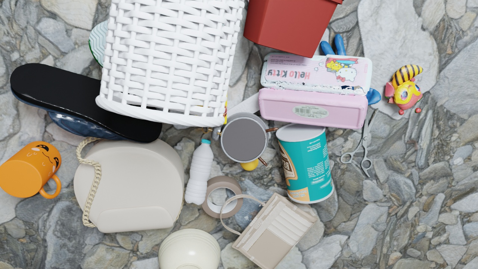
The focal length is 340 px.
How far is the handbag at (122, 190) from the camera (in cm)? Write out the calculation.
Edge pixels: (73, 183), (184, 183)
True size across the line of sight ≈ 22.7 cm
Size in the image = 184 − 73 = 111 px
Depth = focal length × true size / size in the image = 340 × 22.7 / 111 = 69.5 cm
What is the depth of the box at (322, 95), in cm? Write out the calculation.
Edge pixels: (260, 81), (369, 90)
True size across the line of sight ≈ 20.9 cm
Size in the image = √((369 − 260)² + (90 − 81)²) = 109 px
Depth = focal length × true size / size in the image = 340 × 20.9 / 109 = 65.2 cm
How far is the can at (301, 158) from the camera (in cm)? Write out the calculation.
Edge pixels: (299, 123), (310, 203)
True size across the line of sight ≈ 16.8 cm
Size in the image = √((310 − 299)² + (203 − 123)²) = 81 px
Depth = focal length × true size / size in the image = 340 × 16.8 / 81 = 70.5 cm
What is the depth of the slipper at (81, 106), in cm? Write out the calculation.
Edge pixels: (10, 84), (161, 128)
True size across the line of sight ≈ 29.8 cm
Size in the image = √((161 − 10)² + (128 − 84)²) = 157 px
Depth = focal length × true size / size in the image = 340 × 29.8 / 157 = 64.5 cm
